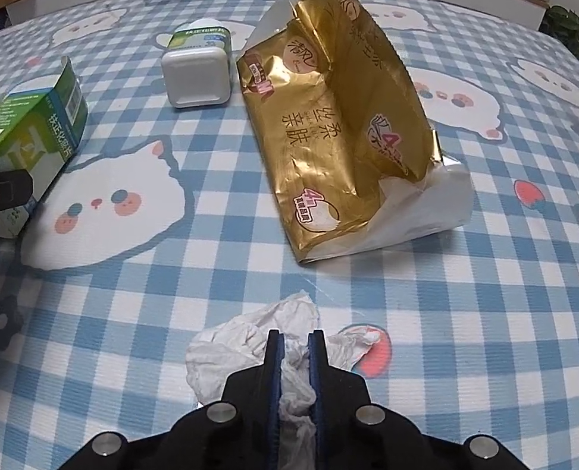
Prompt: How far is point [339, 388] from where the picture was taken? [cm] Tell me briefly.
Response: 8.8 cm, roughly.

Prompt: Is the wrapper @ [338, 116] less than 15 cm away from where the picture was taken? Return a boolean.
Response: False

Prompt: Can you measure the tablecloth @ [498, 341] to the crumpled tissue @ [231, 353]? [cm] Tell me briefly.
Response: Approximately 11.4 cm.

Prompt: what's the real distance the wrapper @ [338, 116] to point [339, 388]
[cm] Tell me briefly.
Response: Somewhere around 14.7 cm.

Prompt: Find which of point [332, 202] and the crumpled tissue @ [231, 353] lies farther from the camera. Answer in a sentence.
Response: The farther one is point [332, 202].

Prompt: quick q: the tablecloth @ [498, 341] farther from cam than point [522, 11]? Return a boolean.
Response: False

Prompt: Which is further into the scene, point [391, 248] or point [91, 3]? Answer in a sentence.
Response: The more distant is point [91, 3].

